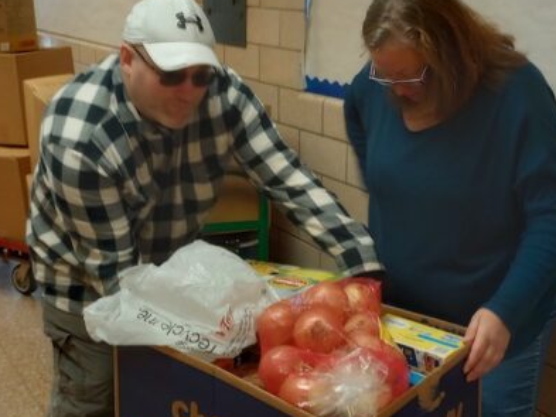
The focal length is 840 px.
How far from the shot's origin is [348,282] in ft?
4.83

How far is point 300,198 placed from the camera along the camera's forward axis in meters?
1.83

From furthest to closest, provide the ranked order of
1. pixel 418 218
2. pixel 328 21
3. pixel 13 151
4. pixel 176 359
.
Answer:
1. pixel 13 151
2. pixel 328 21
3. pixel 418 218
4. pixel 176 359

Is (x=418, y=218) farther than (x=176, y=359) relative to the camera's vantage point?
Yes

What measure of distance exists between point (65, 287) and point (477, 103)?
3.11ft

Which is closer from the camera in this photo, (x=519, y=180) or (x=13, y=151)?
(x=519, y=180)

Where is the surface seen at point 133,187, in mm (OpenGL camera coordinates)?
(-287, 42, -1661)

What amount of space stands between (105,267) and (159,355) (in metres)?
0.34

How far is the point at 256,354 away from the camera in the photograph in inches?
53.8

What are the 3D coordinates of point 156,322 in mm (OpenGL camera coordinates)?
(-197, -185, -1345)

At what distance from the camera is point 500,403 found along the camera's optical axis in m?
1.70

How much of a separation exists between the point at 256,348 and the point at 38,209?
2.18ft

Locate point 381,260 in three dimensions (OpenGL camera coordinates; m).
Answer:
(0.21, -0.11, -1.73)

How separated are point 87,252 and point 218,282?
0.40 metres

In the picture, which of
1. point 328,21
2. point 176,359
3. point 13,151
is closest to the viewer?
point 176,359

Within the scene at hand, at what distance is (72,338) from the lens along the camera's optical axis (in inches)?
73.1

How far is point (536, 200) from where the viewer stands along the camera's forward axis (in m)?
1.47

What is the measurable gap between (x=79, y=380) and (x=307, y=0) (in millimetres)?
1370

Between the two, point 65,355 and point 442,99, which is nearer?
point 442,99

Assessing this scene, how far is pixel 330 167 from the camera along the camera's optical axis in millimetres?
2598

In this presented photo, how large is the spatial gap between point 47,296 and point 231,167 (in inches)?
20.5

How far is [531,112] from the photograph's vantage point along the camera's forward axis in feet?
4.82

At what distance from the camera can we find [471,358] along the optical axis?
1318mm
